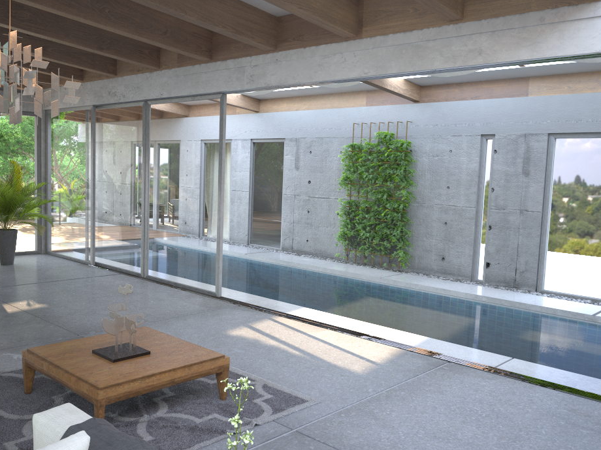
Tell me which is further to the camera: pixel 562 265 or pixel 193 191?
pixel 562 265

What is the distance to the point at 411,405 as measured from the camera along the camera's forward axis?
4355 mm

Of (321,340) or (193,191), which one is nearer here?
(321,340)

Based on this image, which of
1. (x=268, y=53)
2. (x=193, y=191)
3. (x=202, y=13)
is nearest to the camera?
(x=202, y=13)

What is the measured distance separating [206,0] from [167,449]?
4414 millimetres

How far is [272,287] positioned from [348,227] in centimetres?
273

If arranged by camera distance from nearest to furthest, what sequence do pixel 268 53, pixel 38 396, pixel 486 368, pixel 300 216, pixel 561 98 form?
1. pixel 38 396
2. pixel 486 368
3. pixel 268 53
4. pixel 561 98
5. pixel 300 216

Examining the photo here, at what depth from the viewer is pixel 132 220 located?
30.4ft

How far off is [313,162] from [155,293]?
5.21 m

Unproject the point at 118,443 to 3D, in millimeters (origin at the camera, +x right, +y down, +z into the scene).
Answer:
(-770, 928, 2448)

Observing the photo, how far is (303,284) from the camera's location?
937 cm

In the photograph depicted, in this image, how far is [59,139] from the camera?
1070 cm

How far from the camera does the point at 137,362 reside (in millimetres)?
4047

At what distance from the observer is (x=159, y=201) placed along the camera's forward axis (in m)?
8.75

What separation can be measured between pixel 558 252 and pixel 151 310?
6113 millimetres

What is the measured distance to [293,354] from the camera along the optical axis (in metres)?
5.49

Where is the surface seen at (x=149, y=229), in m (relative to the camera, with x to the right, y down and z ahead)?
(-2.32, 0.07, 8.95)

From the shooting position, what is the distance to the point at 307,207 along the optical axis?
1227cm

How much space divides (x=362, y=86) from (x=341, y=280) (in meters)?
3.72

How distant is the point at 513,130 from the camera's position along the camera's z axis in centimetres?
922

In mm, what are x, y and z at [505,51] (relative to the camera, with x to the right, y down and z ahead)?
(1750, -1482, 4934)

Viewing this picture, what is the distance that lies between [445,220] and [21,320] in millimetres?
6807

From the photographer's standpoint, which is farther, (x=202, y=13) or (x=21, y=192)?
(x=21, y=192)
